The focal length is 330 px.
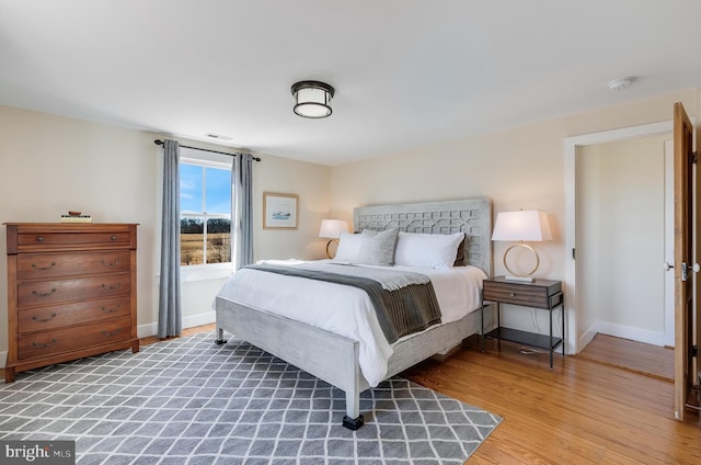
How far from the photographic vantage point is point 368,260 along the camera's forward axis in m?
3.88

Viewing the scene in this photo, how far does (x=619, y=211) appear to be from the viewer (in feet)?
12.6

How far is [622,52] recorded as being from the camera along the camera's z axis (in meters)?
2.08

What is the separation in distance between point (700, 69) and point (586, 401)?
246cm

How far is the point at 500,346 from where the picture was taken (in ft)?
11.5

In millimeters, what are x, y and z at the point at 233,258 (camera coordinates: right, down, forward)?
(-1600, 353, 4551)

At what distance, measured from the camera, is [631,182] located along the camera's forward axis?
12.3 feet

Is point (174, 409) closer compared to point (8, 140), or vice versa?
point (174, 409)

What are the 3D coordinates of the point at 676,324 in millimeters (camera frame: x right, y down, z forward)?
(2066, 580, 2104)

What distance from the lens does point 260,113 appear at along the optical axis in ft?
10.5

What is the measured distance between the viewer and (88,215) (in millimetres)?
3445

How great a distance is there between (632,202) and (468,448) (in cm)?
351

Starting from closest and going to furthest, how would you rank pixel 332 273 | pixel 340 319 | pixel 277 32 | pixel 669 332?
pixel 277 32 < pixel 340 319 < pixel 332 273 < pixel 669 332

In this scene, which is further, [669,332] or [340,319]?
[669,332]

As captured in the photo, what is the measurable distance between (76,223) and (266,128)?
2.01 m

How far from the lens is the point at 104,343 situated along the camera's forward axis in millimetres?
3156

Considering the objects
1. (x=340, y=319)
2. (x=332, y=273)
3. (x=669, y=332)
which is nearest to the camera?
(x=340, y=319)

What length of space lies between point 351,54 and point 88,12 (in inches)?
55.8

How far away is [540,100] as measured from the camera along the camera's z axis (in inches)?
113

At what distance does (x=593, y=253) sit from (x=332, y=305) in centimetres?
308

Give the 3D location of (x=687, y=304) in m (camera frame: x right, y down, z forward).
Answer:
(2.29, 0.49, 2.26)

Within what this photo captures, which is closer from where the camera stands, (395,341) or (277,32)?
(277,32)

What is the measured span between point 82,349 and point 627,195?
584cm
